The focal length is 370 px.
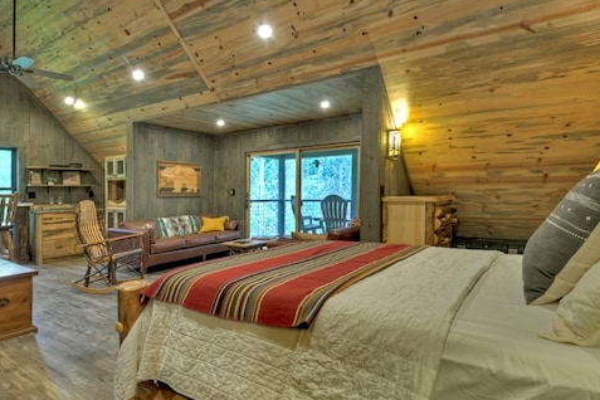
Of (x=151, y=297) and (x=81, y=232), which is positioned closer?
(x=151, y=297)

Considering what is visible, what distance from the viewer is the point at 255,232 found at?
23.5 feet

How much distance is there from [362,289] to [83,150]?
7705 mm

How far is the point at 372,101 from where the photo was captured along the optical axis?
12.5ft

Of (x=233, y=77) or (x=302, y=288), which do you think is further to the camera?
(x=233, y=77)

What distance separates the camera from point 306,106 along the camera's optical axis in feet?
17.2

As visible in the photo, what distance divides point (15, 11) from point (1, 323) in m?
4.35

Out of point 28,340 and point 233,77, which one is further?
point 233,77

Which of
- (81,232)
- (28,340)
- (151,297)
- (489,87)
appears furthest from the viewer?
(81,232)

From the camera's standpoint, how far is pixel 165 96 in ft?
17.1

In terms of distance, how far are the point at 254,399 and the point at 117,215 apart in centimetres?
605

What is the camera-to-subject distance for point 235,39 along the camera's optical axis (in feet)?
13.1

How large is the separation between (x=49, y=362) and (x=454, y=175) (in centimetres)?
437

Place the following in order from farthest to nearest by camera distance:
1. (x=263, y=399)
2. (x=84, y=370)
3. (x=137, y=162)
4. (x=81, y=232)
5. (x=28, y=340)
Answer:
(x=137, y=162), (x=81, y=232), (x=28, y=340), (x=84, y=370), (x=263, y=399)

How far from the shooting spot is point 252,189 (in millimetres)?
7106

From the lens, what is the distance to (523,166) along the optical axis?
406 centimetres

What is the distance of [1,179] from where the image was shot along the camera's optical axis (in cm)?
644

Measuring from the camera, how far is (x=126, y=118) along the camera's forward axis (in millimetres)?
6057

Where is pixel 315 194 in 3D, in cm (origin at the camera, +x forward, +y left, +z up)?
(654, -25, 10)

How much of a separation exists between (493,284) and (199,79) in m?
4.19

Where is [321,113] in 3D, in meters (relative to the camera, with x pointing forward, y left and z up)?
(5.75, -0.32, 1.33)

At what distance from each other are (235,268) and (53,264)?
5.71 meters

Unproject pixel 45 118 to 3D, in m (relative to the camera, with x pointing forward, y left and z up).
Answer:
(6.87, 4.84, 1.54)
